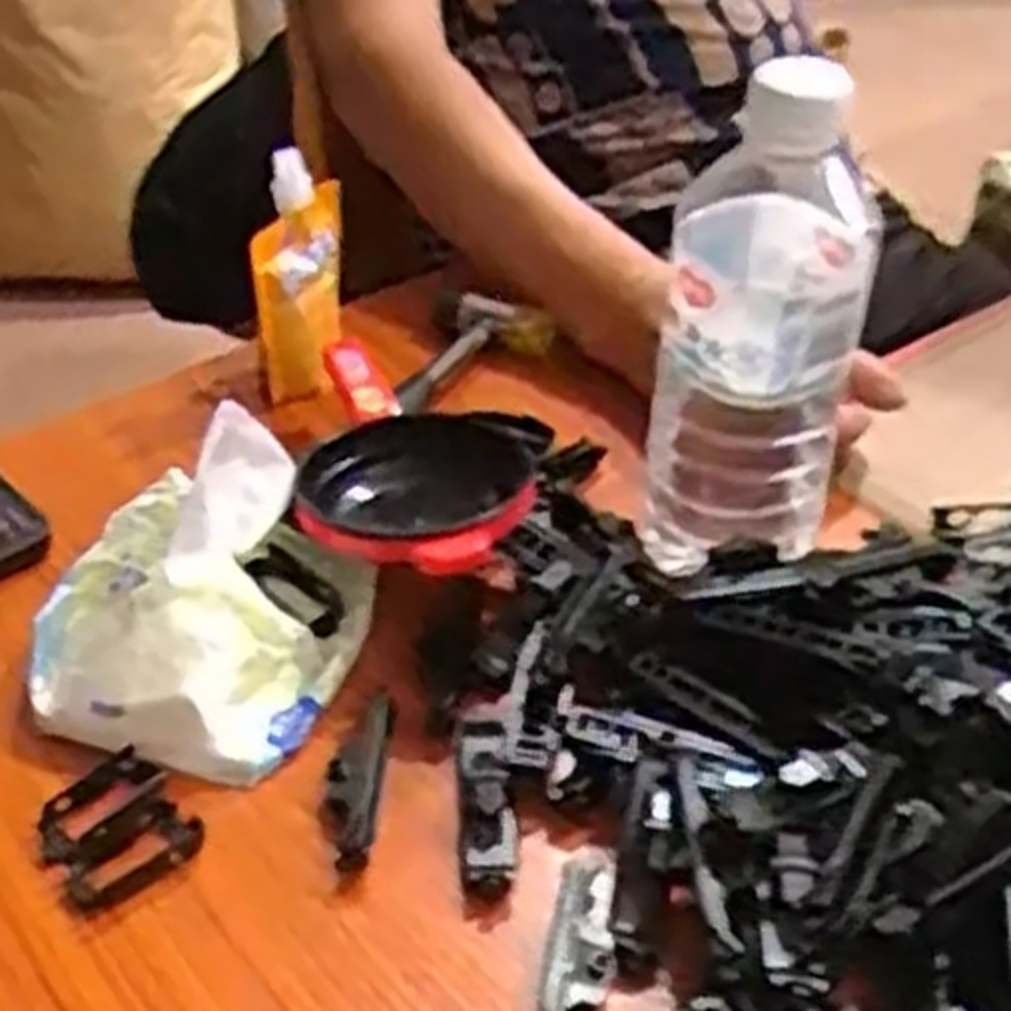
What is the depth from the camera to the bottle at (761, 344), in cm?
55.4
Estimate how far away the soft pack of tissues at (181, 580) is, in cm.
57.0
